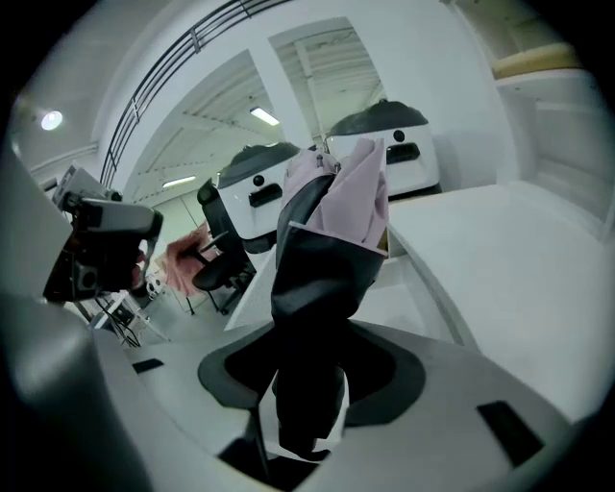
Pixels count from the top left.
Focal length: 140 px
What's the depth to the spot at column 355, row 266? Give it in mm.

81 millimetres

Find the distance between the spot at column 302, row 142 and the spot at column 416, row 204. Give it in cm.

125.4 centimetres

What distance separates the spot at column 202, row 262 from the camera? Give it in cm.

131.8 centimetres

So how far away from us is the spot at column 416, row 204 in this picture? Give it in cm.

26.2 centimetres

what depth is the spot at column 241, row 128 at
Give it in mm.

2596 millimetres

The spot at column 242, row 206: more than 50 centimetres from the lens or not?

yes

